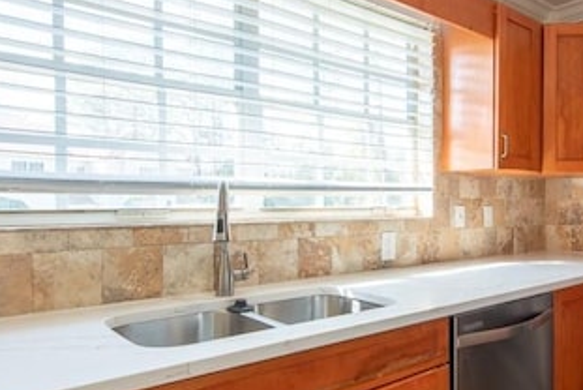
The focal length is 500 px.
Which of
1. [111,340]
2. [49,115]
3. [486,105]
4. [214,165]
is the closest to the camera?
[111,340]

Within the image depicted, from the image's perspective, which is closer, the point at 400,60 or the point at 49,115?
the point at 49,115

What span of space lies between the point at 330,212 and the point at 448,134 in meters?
0.82

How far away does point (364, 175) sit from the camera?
228cm

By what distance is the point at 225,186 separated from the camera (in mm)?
1724

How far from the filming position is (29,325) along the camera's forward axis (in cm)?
141

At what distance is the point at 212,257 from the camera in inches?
71.5

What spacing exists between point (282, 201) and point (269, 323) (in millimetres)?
709

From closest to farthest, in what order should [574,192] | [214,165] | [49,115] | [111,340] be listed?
[111,340] < [49,115] < [214,165] < [574,192]

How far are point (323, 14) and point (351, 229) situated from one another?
92 centimetres

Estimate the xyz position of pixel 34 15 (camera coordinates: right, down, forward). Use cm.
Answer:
(-71, -51, 158)

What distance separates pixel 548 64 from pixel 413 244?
4.05 ft

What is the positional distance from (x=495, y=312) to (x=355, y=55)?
126cm

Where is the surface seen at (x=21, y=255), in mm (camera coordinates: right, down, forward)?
(-726, 171, 1523)

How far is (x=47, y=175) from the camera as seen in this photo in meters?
1.60

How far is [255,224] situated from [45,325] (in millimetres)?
761

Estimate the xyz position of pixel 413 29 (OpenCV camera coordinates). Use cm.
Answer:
(62, -83, 245)

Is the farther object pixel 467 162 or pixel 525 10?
pixel 525 10

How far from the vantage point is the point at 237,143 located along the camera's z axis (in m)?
1.93

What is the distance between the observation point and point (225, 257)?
1711mm

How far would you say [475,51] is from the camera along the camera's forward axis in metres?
2.41

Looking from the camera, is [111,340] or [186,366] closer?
[186,366]

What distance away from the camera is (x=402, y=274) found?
7.02 feet
